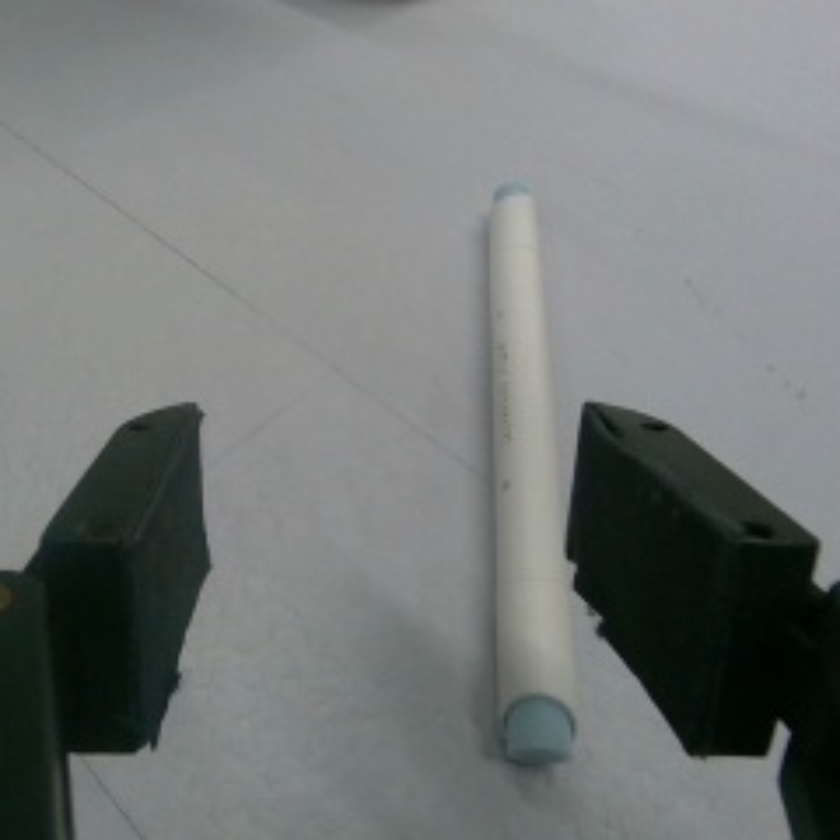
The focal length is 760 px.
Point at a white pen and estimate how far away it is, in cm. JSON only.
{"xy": [523, 456], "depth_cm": 15.3}
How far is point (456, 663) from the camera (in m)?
0.138
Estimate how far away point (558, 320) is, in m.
0.190
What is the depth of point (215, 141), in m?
0.238
